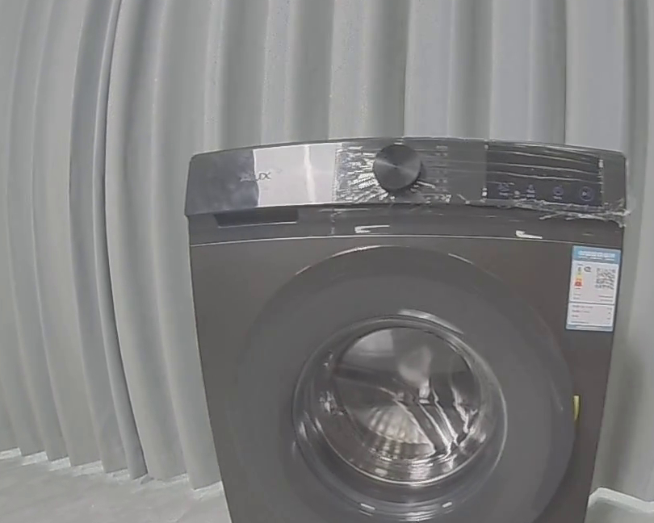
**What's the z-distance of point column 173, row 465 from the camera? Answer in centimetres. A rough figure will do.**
132 cm

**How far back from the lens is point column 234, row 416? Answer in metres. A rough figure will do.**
0.59 m

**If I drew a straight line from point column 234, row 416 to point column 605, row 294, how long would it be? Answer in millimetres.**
543 mm

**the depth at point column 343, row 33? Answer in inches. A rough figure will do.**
44 in

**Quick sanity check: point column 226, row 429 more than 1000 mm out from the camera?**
no

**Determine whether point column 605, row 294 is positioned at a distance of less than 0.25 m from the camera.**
no

